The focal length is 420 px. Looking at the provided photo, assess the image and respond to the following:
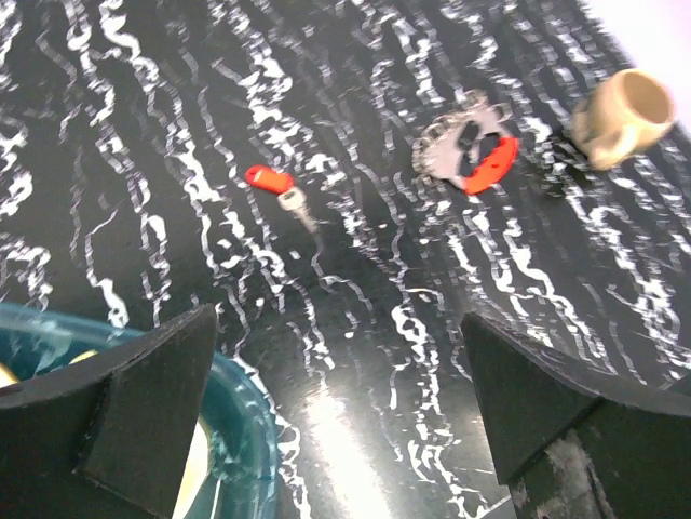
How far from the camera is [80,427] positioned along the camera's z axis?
0.077 meters

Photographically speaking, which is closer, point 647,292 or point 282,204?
point 282,204

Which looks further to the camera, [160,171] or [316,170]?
[316,170]

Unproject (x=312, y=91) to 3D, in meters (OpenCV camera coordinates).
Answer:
(-0.041, -0.206, 0.503)

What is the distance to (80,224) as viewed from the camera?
0.385 metres

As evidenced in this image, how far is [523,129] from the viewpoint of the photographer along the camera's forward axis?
562mm

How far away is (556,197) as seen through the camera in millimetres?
532

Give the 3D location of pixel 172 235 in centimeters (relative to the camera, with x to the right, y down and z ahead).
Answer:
(-16.7, -2.7, 40.1)

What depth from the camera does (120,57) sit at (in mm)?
458

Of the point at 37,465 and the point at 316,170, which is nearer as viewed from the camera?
the point at 37,465

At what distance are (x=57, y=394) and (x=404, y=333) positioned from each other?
36.7 cm

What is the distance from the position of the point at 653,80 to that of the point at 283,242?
50.1 cm

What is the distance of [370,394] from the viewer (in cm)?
39.0

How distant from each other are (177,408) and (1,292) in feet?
1.099

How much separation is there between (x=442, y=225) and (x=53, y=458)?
442 mm

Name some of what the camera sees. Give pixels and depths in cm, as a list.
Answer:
- dough cutter [470,157]: 52.1 cm
- tan mug [625,114]: 48.9 cm
- key [279,189]: 44.0 cm

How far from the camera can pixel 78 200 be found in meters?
0.392

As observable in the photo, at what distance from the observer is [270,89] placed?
19.27 inches
